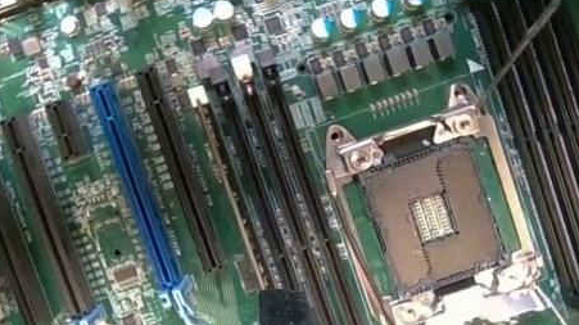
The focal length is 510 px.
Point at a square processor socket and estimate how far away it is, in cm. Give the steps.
Location: (428, 207)
Opposite edges: (414, 154), (451, 283)
Size in the image = sqrt((451 - 414)**2 + (283 - 154)**2) = 134 px
Real size ~ 5.8 cm
Depth = focal length * real size / size in the image = 510 * 5.8 / 134 = 22.1 cm
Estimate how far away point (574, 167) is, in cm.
21.4
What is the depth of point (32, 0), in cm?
21.2
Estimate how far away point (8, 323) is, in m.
0.222
